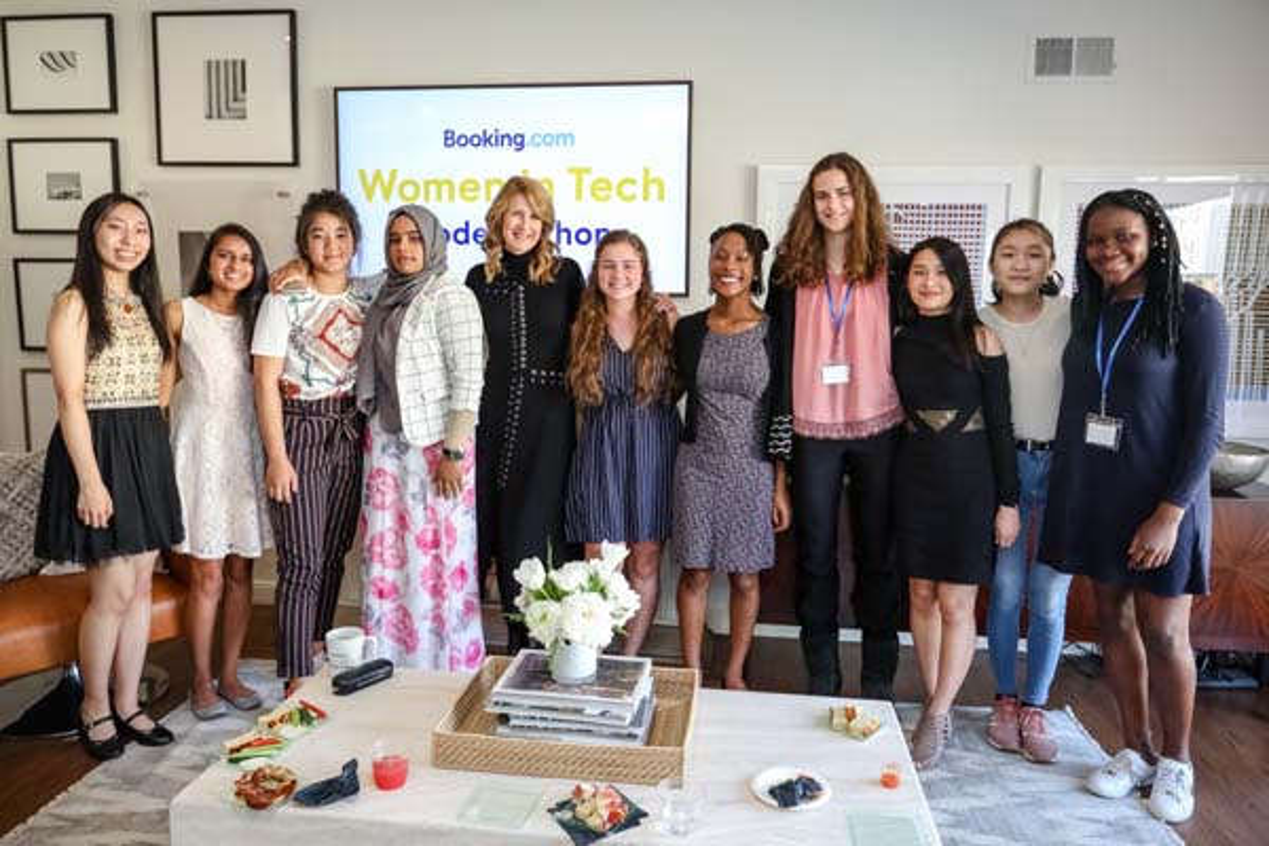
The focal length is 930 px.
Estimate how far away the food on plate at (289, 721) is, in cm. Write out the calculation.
Edges: (260, 731), (314, 703)
Physical span: about 12.4 cm
Span in pixels = sqrt((314 - 260)^2 + (731 - 703)^2) = 61 px
Depth = focal length * physical span / span in pixels = 930 * 12.4 / 61 = 189.0 cm
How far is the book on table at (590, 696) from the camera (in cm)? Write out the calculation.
Edges: (498, 680), (652, 685)
Physical span: about 30.1 cm
Span in pixels = sqrt((652 - 498)^2 + (685 - 680)^2) = 154 px
Depth = focal length * physical span / span in pixels = 930 * 30.1 / 154 = 181.8 cm
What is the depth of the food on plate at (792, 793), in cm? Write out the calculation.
Edges: (771, 798), (820, 782)
Physical span: about 9.1 cm
Span in pixels = sqrt((820 - 771)^2 + (798 - 782)^2) = 52 px
Depth = focal length * physical span / span in pixels = 930 * 9.1 / 52 = 162.8 cm
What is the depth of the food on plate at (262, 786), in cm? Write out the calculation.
Edges: (234, 785), (297, 785)
Physical span: about 10.9 cm
Span in pixels = 297 - 234 = 63 px
Depth = focal length * physical span / span in pixels = 930 * 10.9 / 63 = 160.9 cm
